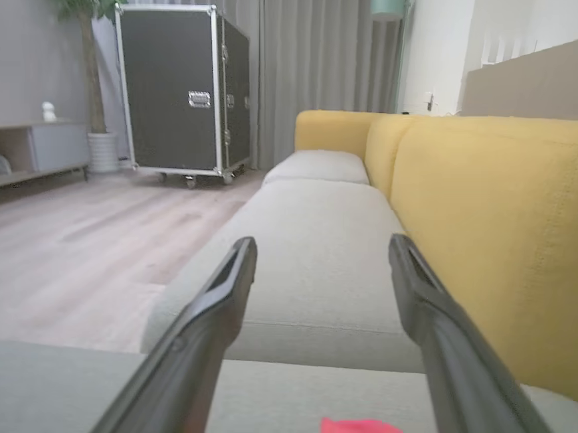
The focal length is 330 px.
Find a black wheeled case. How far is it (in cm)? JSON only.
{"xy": [178, 91], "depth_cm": 232.0}
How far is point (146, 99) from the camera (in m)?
2.345
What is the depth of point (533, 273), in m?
0.451
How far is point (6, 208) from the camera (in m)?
1.907
